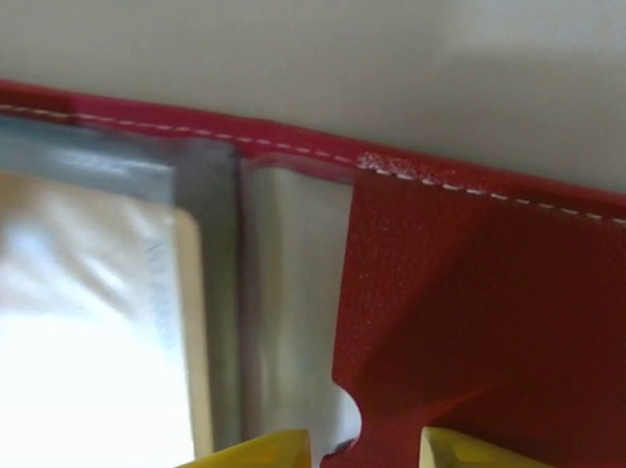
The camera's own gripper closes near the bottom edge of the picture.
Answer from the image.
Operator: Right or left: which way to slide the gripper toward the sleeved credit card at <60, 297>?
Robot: left
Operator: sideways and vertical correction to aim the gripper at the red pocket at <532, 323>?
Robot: 2.4 centimeters right, 3.1 centimeters up
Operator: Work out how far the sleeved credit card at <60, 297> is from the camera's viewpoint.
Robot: roughly 8.2 centimeters
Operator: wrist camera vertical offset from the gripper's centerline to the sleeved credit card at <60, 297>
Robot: 3.1 centimeters up
